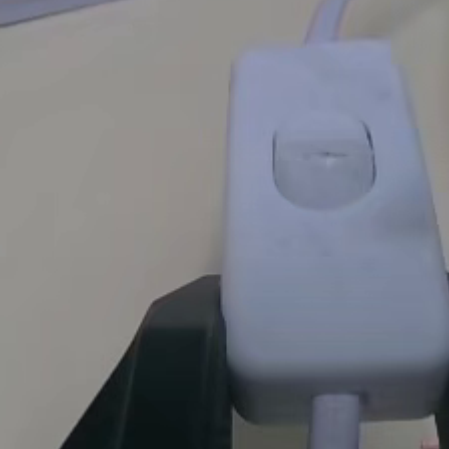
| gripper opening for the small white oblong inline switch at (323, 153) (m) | 0.012 |
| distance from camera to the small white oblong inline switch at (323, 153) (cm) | 9.5 |
